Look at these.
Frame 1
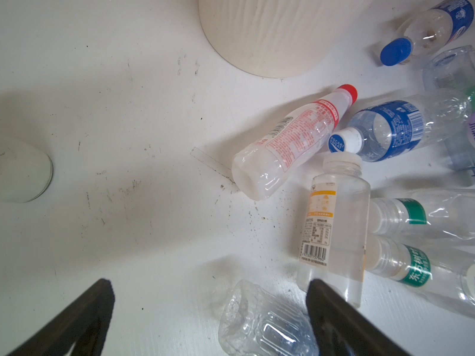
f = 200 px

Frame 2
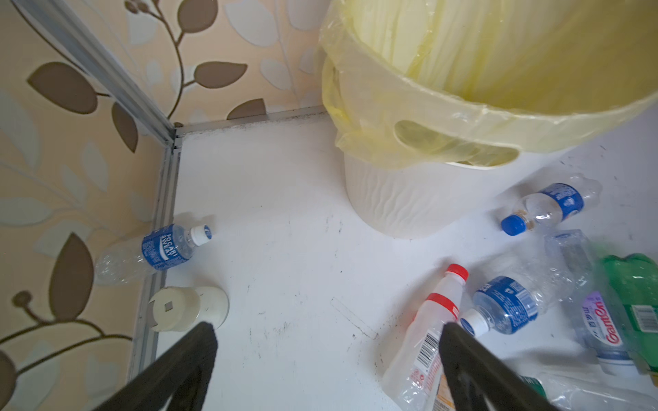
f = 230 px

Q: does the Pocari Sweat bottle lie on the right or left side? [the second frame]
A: left
